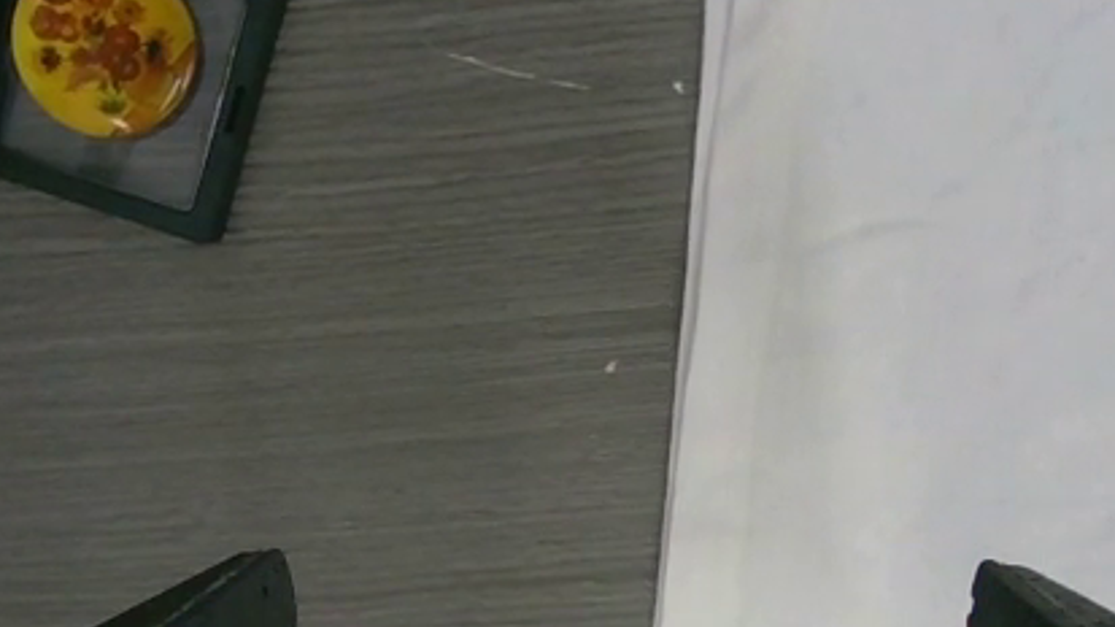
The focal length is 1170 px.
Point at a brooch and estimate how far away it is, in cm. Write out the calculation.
Position in the image: (106, 44)
Edge pixels: (12, 43), (198, 43)
Apparent span = 198 - 12 = 186 px
Actual span ≈ 4.4 cm
Distance from the camera = focal length * actual span / apparent span = 1170 * 4.4 / 186 = 27.7 cm
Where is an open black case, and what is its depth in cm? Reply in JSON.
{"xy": [203, 141], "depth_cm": 29.5}
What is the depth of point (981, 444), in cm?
30.2
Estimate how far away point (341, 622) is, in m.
0.316
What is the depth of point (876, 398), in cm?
30.1
